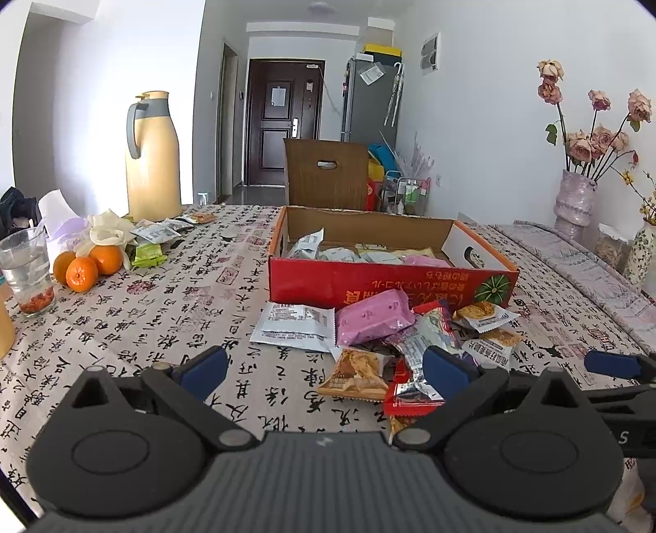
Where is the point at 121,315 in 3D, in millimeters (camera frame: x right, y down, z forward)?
(-247, 51, 310)

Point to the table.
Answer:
(171, 320)

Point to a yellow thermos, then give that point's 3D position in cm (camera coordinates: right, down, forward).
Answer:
(153, 158), at (-38.0, -25.2, 56.3)

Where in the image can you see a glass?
(26,270)

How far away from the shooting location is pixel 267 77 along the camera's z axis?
397.8cm

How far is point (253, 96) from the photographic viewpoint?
4.103 meters

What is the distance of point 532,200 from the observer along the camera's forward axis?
3.369ft

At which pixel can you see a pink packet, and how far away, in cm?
(370, 315), 30.8 cm

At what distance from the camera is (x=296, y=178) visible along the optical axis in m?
1.232

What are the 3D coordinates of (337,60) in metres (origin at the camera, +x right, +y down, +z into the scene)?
(0.180, -3.268, 3.881)

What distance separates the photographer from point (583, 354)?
0.970 feet

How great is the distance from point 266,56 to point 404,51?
2.403 metres

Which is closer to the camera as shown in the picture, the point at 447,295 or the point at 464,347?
the point at 464,347

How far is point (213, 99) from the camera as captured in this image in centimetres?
275.0

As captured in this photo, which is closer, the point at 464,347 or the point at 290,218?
the point at 464,347

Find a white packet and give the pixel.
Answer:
(293,324)

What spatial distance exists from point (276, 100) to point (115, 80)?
104.40 inches

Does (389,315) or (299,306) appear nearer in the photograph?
(389,315)

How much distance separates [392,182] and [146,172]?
1927 mm

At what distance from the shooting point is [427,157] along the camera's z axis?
84.07 inches

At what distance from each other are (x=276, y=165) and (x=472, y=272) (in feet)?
15.339

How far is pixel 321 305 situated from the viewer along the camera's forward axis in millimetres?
355

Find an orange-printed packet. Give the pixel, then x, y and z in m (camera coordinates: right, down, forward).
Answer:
(355, 372), at (0.023, 0.080, 0.236)
